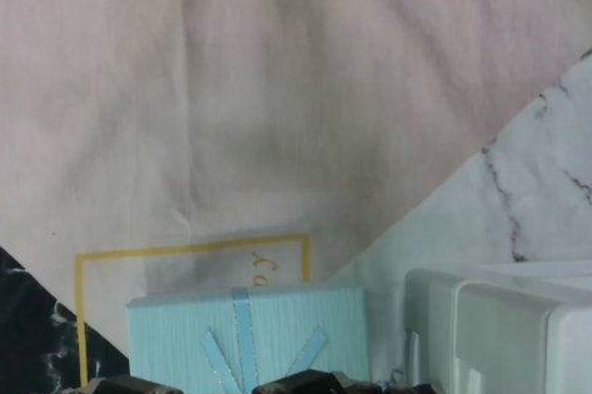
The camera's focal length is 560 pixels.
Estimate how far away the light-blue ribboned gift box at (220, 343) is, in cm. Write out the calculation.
True size ≈ 14.8 cm
Edges: (131, 351), (366, 331)
Apparent size = √((366 − 131)² + (351 − 331)²) = 236 px
Distance from the camera = focal length × true size ÷ apparent size = 560 × 14.8 ÷ 236 = 35.1 cm
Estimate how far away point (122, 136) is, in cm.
42.2
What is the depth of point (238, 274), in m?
0.422
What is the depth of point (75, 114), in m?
0.421
